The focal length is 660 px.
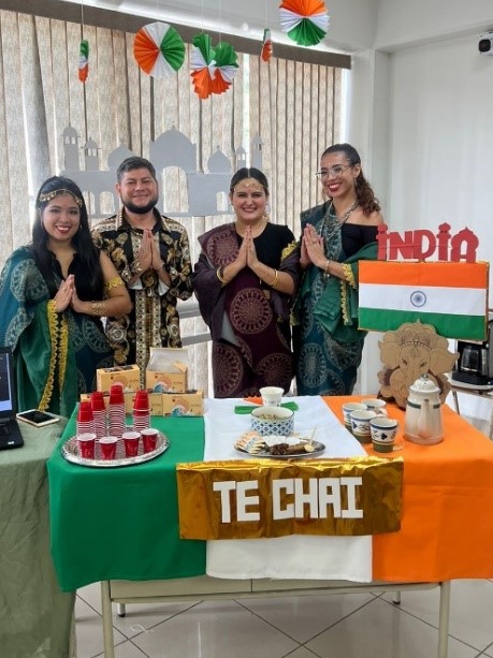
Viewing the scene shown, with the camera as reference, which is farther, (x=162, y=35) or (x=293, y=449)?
(x=162, y=35)

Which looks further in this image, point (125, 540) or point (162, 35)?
point (162, 35)

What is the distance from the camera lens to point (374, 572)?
6.07ft

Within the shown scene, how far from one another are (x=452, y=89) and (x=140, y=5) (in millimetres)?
2038

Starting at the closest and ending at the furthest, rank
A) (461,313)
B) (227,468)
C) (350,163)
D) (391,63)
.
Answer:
(227,468), (461,313), (350,163), (391,63)

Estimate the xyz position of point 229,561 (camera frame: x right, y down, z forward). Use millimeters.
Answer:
(-47, 624, 1804)

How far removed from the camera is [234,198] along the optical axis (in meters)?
2.83

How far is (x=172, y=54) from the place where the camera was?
244cm

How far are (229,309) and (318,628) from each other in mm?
1278

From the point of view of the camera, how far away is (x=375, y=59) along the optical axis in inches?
171

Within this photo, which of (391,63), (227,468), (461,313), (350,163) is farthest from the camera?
(391,63)

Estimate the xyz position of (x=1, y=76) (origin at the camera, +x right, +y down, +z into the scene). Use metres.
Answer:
(-1.13, -1.16, 2.95)

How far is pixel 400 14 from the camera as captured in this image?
13.6ft

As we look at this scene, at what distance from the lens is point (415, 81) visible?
4.33 m

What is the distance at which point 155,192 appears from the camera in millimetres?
2754

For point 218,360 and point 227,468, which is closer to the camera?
point 227,468

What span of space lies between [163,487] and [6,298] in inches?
47.1

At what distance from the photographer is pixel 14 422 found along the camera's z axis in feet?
6.42

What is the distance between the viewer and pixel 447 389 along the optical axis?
212cm

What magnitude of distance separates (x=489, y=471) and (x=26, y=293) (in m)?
1.74

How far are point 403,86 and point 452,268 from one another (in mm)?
2715

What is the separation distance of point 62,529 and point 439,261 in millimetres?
1424

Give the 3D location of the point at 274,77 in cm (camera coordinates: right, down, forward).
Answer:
(17, -156, 401)
